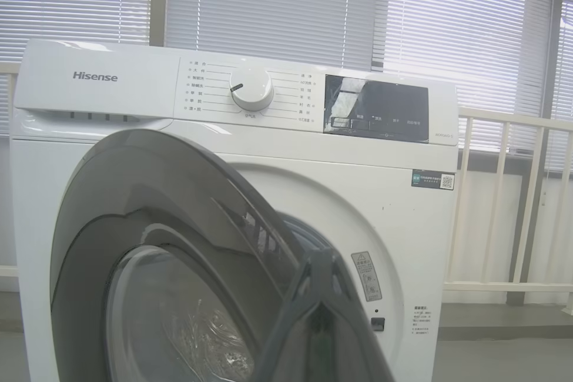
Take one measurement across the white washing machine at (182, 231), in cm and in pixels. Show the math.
True span: about 54.2 cm
Edge pixels: (16, 231), (451, 231)
Apparent span = 451 - 16 = 435 px
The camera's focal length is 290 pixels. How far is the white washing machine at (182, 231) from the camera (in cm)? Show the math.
Depth = focal length * true span / apparent span = 290 * 54.2 / 435 = 36.1 cm
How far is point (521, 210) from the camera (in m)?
1.276
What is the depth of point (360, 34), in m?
1.109
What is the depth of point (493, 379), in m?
0.960
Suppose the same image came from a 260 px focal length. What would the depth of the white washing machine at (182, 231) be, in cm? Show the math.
Depth = focal length * true span / apparent span = 260 * 54.2 / 435 = 32.4 cm
